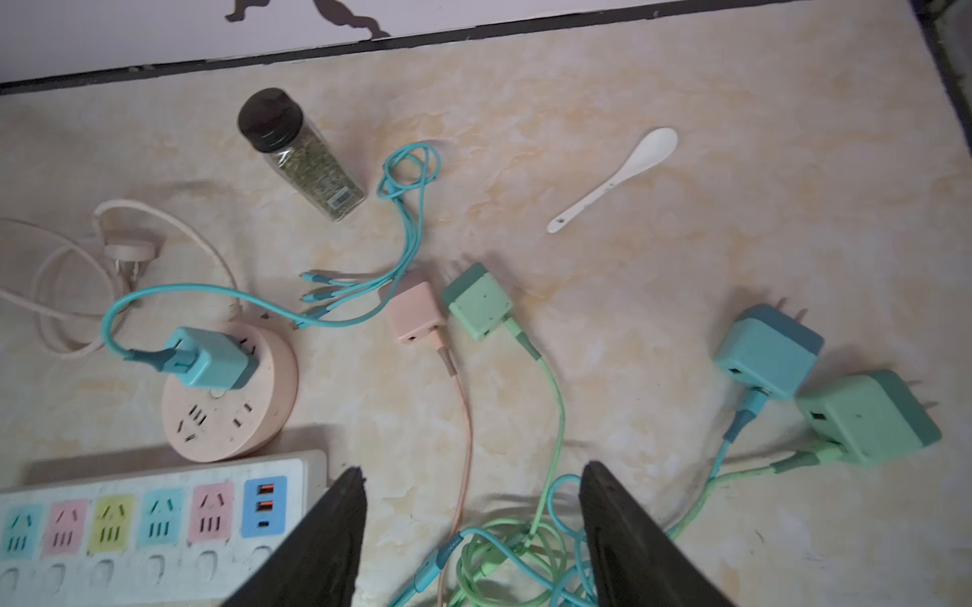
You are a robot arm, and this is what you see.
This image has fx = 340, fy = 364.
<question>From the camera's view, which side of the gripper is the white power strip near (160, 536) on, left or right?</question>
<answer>Left</answer>
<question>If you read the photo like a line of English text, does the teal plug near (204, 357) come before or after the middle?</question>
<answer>Before</answer>
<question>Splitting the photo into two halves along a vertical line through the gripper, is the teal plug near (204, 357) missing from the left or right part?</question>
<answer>Right</answer>
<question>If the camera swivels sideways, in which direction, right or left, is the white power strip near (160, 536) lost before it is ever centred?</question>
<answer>Right</answer>
